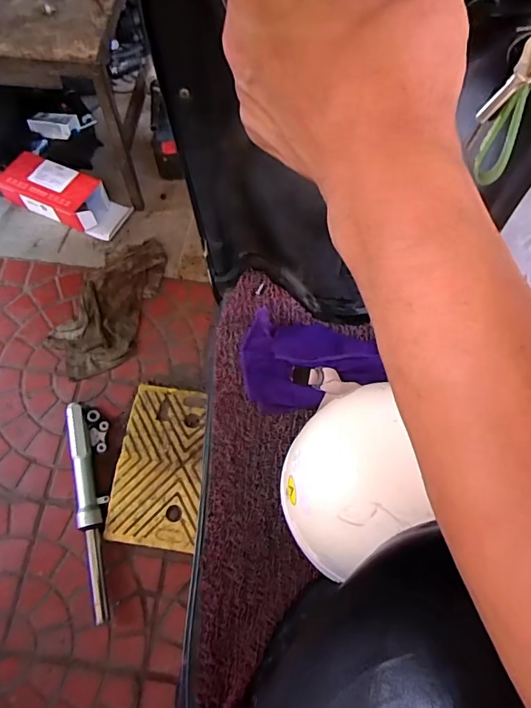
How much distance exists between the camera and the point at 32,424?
926 mm

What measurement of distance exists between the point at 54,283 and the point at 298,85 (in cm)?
98.0

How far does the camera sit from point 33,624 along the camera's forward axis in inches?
31.98

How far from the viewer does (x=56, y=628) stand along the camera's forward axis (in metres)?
0.814

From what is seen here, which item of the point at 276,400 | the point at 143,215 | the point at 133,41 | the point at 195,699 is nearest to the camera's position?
the point at 195,699

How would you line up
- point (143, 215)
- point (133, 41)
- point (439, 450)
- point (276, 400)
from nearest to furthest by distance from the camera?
point (439, 450) → point (276, 400) → point (143, 215) → point (133, 41)

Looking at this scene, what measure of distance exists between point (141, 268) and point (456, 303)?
937 mm

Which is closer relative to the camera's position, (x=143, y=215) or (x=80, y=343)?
(x=80, y=343)

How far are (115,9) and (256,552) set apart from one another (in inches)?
37.44

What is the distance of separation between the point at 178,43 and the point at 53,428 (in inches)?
30.14

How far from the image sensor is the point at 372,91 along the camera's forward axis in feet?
0.513

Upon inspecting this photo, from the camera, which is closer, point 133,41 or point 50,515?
point 50,515

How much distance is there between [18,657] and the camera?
792mm

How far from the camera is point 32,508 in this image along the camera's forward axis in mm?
878

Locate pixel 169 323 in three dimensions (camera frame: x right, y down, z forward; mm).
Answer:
(-209, -67, 992)

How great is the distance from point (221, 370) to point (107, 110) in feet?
2.055

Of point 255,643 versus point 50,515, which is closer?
point 255,643

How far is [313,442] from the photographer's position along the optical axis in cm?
47.1

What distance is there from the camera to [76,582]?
830mm

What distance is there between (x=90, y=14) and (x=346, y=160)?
3.000ft

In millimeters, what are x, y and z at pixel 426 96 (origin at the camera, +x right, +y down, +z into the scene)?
(55, -87, 155)

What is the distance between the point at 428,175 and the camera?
15.3cm

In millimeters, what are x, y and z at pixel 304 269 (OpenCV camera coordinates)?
(53, -114, 617)
